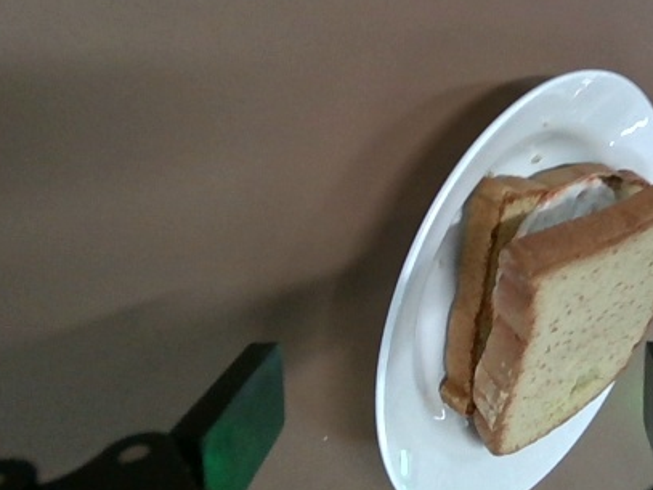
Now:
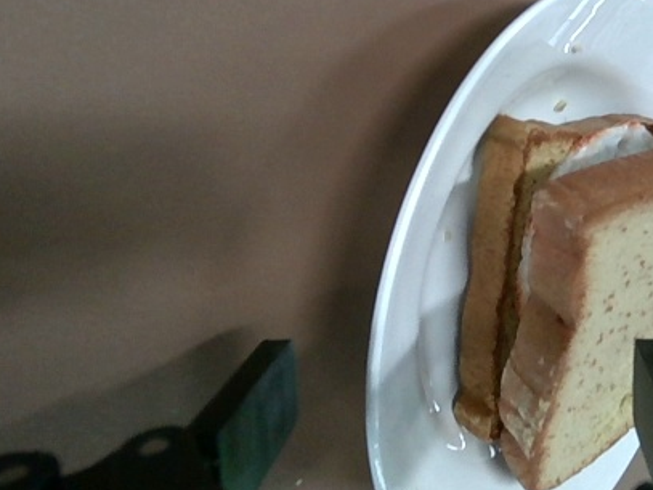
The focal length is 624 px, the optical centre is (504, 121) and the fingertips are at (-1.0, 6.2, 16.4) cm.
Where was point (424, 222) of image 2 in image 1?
[423, 264]
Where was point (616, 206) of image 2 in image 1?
[558, 263]
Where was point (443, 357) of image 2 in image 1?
[434, 352]
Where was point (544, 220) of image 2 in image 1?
[506, 271]
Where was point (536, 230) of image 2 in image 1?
[502, 275]
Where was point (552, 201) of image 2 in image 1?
[512, 259]
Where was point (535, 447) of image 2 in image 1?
[497, 423]
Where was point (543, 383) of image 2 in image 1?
[503, 379]
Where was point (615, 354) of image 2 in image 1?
[561, 359]
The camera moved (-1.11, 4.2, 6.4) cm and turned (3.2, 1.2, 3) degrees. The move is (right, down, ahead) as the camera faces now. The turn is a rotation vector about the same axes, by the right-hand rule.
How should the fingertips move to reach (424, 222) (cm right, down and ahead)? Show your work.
Match in image 1: (423, 264)
Lens distortion: small
Without the rotation = (423, 264) rotated by (-3.2, -1.2, -3) degrees = (417, 306)
Parallax in y = 306 − 222 = 84 px
Pixels from centre = 306 − 121 = 185 px
Depth = (focal length × move down − pixels from centre × move ahead) / parallax = (624 × 4.2 − 185 × 6.4) / 84 = (2620.8 − 1184) / 84 = 1436.8 / 84 = 17.1 cm
Right of the camera = (x − centre x) × depth / focal length = (424 − 504) × 17.1 / 624 = -2.2 cm
Down from the camera = (y − centre y) × depth / focal length = (222 − 121) × 17.1 / 624 = 2.8 cm
From the fingertips = (right, down, depth) − fingertips = (-2.2, 2.8, 17.1) − (-1.0, 6.2, 16.4) = (-1.2, -3.4, 0.7) cm
If I closed now, would that point be between the fingertips? no
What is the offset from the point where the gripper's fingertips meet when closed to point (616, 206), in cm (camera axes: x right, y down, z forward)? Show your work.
Match in image 1: (558, 263)
Lens distortion: small
Without the rotation = (558, 263) rotated by (-3.2, -1.2, -3) degrees = (554, 297)
Parallax in y = 297 − 206 = 91 px
Pixels from centre = 297 − 121 = 176 px
Depth = (focal length × move down − pixels from centre × move ahead) / parallax = (624 × 4.2 − 176 × 6.4) / 91 = (2620.8 − 1126.4) / 91 = 1494.4 / 91 = 16.4 cm
Right of the camera = (x − centre x) × depth / focal length = (616 − 504) × 16.4 / 624 = 2.9 cm
Down from the camera = (y − centre y) × depth / focal length = (206 − 121) × 16.4 / 624 = 2.2 cm
From the fingertips = (right, down, depth) − fingertips = (2.9, 2.2, 16.4) − (-1.0, 6.2, 16.4) = (3.9, -4.0, 0.0) cm
If I closed now, would that point be between the fingertips? no
